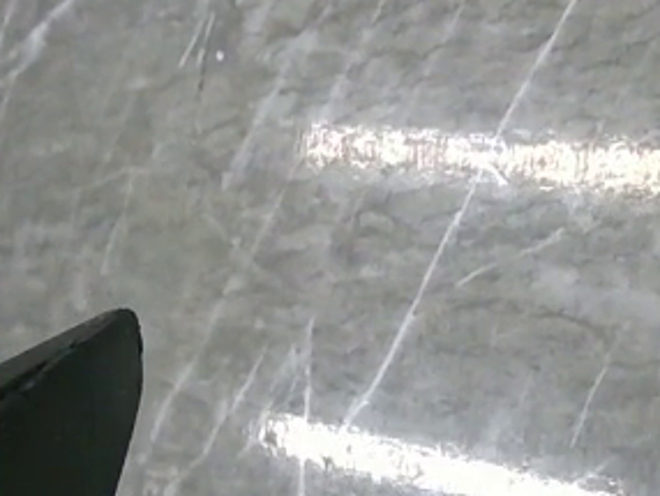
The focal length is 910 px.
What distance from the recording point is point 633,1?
0.31 meters

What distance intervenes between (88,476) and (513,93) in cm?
23.9

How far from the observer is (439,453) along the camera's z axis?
1.101ft

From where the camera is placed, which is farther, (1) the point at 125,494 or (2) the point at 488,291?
(1) the point at 125,494

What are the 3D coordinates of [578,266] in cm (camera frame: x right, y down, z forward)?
(8.7, 0.6, 31.2)

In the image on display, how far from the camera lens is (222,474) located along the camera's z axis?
15.34 inches

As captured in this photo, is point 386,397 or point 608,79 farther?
point 386,397

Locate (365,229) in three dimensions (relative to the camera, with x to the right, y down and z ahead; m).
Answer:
(0.015, -0.007, 0.360)

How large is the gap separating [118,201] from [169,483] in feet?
0.43

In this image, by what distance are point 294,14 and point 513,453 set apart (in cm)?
20.1

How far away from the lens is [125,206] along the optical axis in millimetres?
431

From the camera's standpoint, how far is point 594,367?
0.31 metres

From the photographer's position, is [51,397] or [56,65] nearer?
[51,397]

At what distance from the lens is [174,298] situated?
41.1 cm

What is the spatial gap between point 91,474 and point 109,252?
30.9 centimetres

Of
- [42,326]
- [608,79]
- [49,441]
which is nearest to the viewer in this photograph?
[49,441]

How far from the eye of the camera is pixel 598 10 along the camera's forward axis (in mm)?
314

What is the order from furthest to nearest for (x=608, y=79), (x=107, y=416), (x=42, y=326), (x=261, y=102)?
1. (x=42, y=326)
2. (x=261, y=102)
3. (x=608, y=79)
4. (x=107, y=416)

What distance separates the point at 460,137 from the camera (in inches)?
13.40

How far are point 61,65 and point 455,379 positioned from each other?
260 millimetres

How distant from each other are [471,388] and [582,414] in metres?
0.04

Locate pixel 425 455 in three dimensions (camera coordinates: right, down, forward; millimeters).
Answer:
(36, 77, 339)

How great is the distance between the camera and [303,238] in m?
0.38
